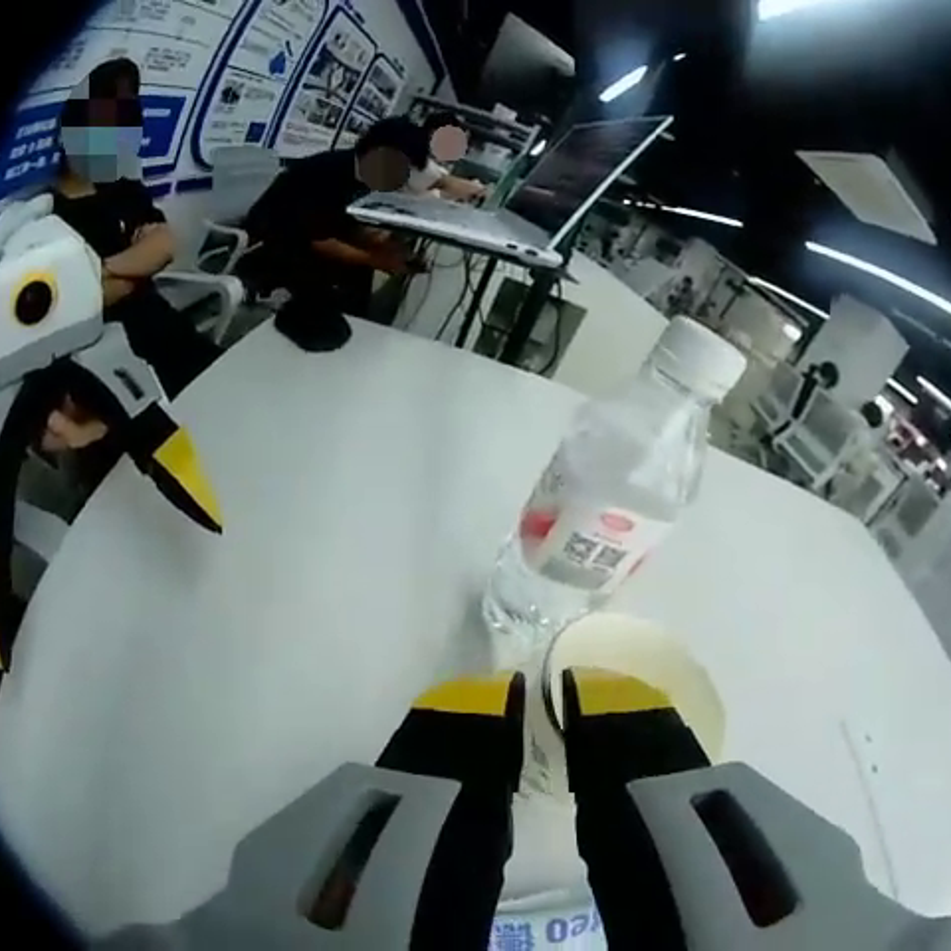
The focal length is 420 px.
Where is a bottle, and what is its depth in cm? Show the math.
Location: (613, 490)
Opposite edges: (555, 454), (672, 522)
Span in pixels = √((672 − 555)² + (522 − 454)²) = 135 px
True span ≈ 5.2 cm
Distance = focal length × true span / span in pixels = 420 × 5.2 / 135 = 16.2 cm
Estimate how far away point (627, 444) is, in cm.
14.7
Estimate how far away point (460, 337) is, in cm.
149.7
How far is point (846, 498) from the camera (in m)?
2.719
